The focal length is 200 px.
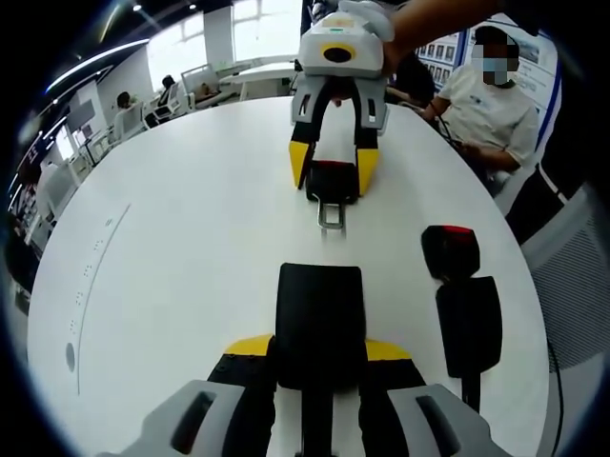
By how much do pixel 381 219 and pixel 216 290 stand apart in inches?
6.32

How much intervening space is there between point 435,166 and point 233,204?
0.292 meters

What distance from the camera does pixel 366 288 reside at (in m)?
0.146

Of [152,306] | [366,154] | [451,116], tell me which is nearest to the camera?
[152,306]

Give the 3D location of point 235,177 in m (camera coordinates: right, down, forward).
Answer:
(-0.097, -0.082, 0.224)

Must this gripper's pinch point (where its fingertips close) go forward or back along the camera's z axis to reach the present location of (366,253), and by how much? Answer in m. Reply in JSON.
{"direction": "forward", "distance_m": 0.049}

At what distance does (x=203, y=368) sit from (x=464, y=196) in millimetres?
347

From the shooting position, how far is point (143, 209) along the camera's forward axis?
0.197 metres

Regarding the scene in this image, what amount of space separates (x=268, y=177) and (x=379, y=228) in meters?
0.138

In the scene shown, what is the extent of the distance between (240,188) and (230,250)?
0.276 feet

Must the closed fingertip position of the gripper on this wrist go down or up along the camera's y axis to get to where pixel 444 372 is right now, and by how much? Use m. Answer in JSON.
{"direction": "down", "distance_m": 0.038}

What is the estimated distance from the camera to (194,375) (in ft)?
0.330

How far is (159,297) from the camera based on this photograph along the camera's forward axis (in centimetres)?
13.3

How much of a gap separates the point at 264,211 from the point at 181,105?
3086 millimetres

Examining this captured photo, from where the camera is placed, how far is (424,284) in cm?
14.8

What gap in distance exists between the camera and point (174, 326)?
0.121m

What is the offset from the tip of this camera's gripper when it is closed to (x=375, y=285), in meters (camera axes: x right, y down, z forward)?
(0.043, -0.027, 0.032)

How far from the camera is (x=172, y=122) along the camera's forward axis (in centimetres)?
43.7

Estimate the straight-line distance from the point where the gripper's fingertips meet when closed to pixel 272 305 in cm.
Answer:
4.3

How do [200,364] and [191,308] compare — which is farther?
[191,308]

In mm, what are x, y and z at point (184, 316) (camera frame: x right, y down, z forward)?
(-103, 57, 126)

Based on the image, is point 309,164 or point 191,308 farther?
point 309,164

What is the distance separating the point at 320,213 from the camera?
0.182 meters

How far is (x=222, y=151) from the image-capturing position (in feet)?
0.876

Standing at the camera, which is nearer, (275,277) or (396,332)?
(396,332)

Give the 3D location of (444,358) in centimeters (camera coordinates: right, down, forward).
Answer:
(9.8, 8.7, 11.1)

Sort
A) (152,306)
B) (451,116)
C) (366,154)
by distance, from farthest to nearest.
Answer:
(451,116)
(366,154)
(152,306)
